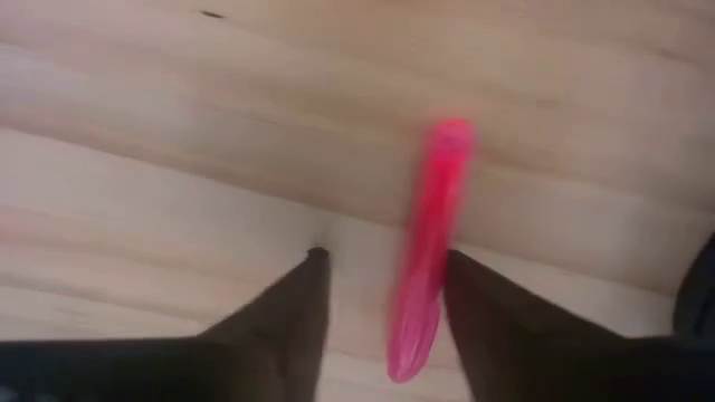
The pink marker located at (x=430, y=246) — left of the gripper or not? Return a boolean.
False

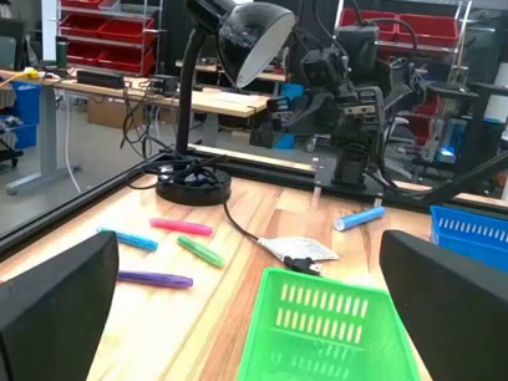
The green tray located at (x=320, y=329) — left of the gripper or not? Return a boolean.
False

